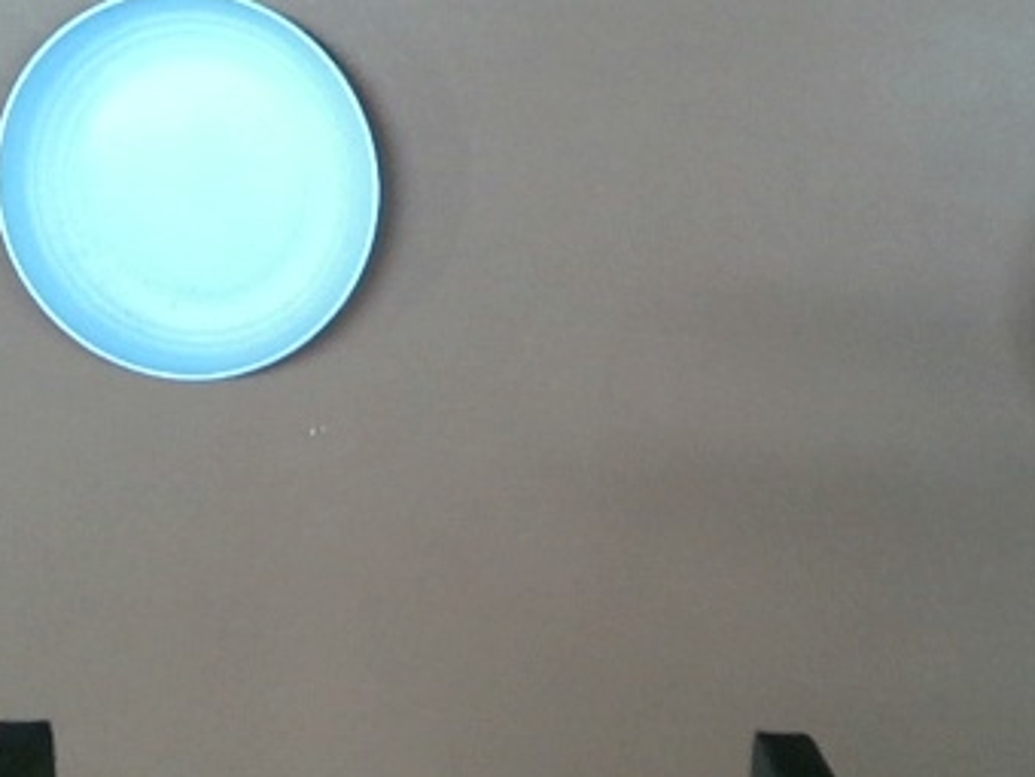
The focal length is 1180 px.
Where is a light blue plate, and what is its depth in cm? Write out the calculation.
Location: (187, 172)
Edge pixels: (47, 44), (324, 322)
Size in pixels = sqrt((324 - 47)**2 + (322 - 44)**2) = 392 px
Real size ~ 19.7 cm
Depth = focal length * real size / size in pixels = 1180 * 19.7 / 392 = 59.3 cm
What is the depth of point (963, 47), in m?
0.59
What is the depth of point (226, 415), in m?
0.64
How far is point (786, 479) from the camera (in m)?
0.64
